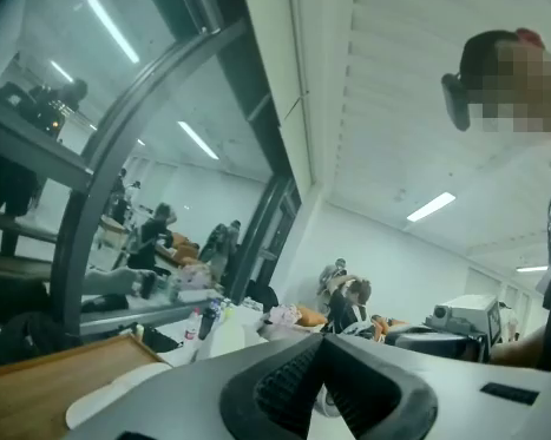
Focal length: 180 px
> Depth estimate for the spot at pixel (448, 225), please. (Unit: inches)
98.2 in.
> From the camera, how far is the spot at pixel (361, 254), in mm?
3425 mm.
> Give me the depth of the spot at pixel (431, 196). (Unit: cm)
223.4 cm.
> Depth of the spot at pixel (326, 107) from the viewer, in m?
1.725 m.
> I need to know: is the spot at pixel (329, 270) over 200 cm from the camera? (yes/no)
Yes.
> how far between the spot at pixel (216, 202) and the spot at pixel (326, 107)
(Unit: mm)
3374 mm.
